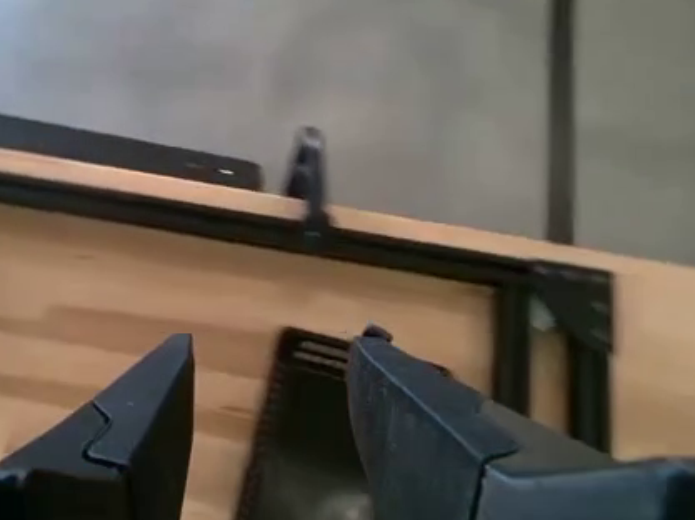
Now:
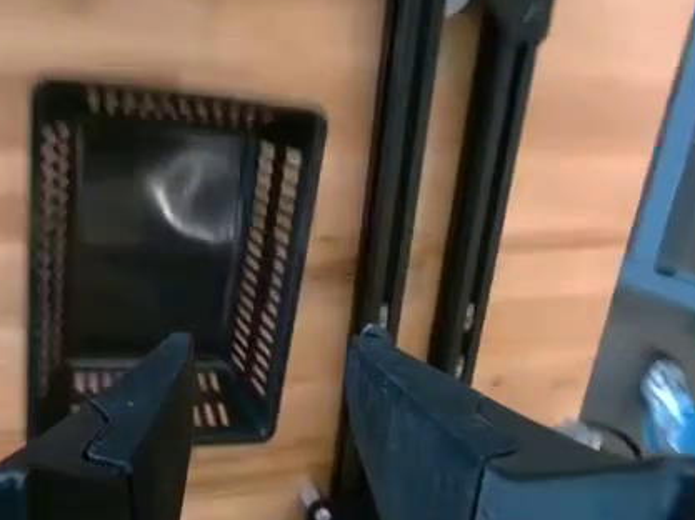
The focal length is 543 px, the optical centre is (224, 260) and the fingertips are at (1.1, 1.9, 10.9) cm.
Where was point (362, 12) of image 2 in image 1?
[475, 325]
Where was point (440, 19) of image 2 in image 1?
[530, 330]
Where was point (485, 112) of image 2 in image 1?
[580, 399]
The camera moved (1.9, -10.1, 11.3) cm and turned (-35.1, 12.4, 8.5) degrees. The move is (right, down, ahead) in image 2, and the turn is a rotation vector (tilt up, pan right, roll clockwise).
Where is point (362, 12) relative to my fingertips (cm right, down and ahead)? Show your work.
Same point in image 1: (475, 325)
Lens distortion: small
Corrected for the turn = (475, 325) rotated by (35.1, -12.4, -8.5) degrees = (346, -58)
Disparity in y = -58 - 12 = -70 px
Pixels from centre = -58 - 260 = -318 px
Depth = (focal length * move down - pixels from centre * move ahead) / disparity = (543 * (-10.1) - (-318) * 11.3) / (-70) = (-5484.3 - (-3593.4)) / (-70) = -1890.9 / (-70) = 27.0 cm
Right of the camera = (x - centre x) * depth / focal length = (362 - 224) * 27.0 / 543 = 6.9 cm
Down from the camera = (y - centre y) * depth / focal length = (12 - 260) * 27.0 / 543 = -12.3 cm
Offset = (right, down, depth) - fingertips = (6.9, -12.3, 27.0) - (1.1, 1.9, 10.9) = (5.8, -14.2, 16.1) cm
Between the fingers? no
